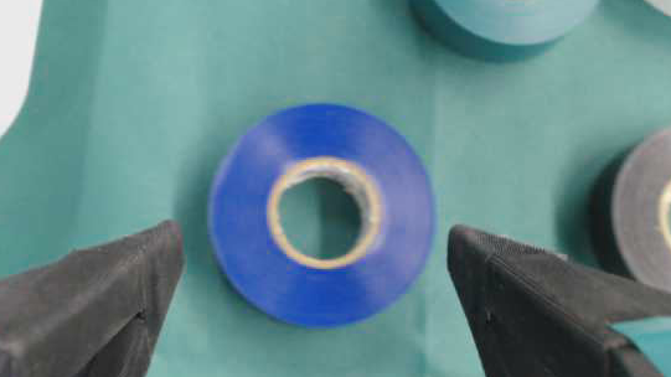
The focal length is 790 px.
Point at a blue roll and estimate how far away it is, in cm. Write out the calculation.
Position in the image: (337, 143)
Edges: (210, 215), (433, 215)
Apparent span = 433 - 210 = 223 px
Real span ~ 7.3 cm
Distance from the camera = focal length * real span / apparent span = 790 * 7.3 / 223 = 25.9 cm
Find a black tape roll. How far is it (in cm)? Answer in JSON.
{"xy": [635, 242], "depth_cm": 26.5}
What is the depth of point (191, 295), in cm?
26.3
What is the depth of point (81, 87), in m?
0.272
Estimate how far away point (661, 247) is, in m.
0.265
